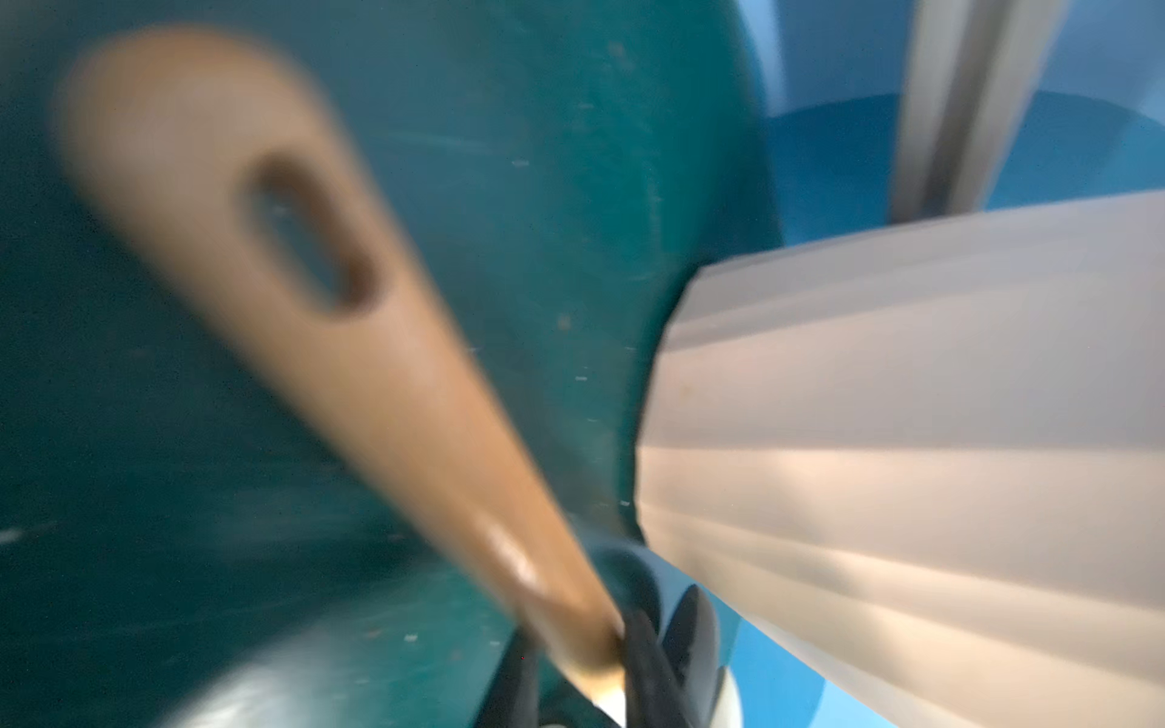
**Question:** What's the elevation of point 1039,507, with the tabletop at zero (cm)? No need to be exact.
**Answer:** 10 centimeters

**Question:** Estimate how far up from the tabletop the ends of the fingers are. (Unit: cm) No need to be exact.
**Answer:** 3 centimeters

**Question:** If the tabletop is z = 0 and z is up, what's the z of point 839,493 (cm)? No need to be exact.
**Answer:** 7 centimeters

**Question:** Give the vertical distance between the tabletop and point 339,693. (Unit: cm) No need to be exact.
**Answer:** 0 centimeters

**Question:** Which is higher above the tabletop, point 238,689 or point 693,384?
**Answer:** point 693,384

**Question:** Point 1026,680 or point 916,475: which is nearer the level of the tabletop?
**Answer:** point 916,475

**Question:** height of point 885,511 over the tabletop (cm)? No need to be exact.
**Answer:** 8 centimeters

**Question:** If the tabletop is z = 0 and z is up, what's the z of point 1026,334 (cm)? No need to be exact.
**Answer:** 10 centimeters

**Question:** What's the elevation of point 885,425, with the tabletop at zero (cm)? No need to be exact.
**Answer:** 8 centimeters

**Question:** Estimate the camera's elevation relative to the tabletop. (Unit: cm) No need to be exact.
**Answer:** 8 centimeters

